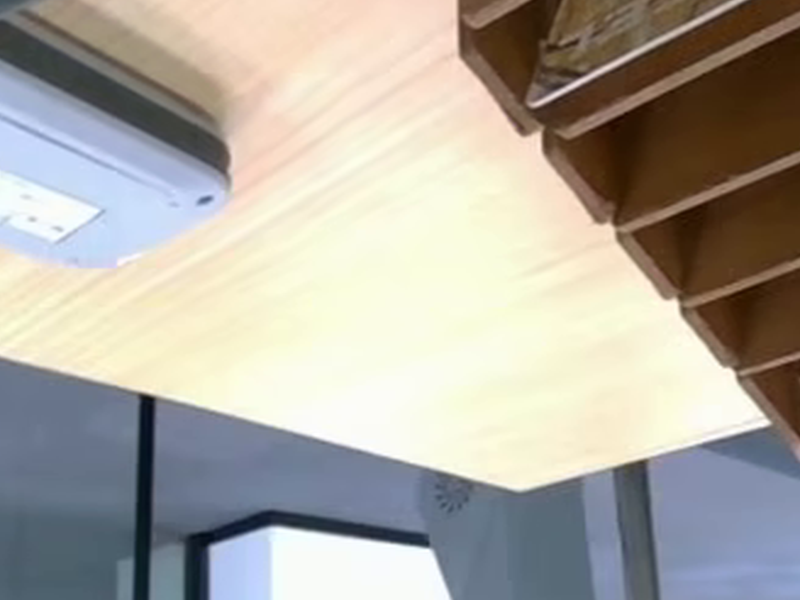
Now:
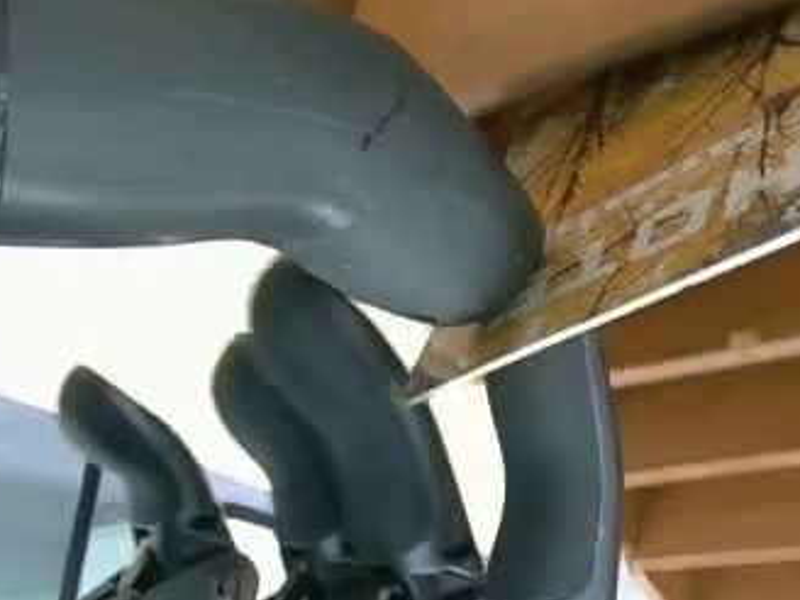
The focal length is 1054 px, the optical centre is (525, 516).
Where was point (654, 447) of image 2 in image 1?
[752, 253]
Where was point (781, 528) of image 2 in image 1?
out of view
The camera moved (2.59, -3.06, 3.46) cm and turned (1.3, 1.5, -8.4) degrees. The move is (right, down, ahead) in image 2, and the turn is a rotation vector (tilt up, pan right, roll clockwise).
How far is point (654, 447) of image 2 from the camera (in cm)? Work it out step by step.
Same point in image 1: (752, 253)
Lens distortion: small
Corrected for the turn = (752, 253) rotated by (-1.3, -1.5, 8.4) degrees = (756, 313)
Parallax in y = 313 - 447 = -134 px
Pixels from centre = 313 - 516 = -203 px
Depth = (focal length * move down - pixels from centre * move ahead) / parallax = (1054 * (-3.06) - (-203) * 3.46) / (-134) = (-3225.24 - (-702.38)) / (-134) = -2522.86 / (-134) = 18.8 cm
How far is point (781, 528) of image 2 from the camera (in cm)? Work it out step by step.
Same point in image 1: out of view, so can't triangulate
Depth: about 19.4 cm
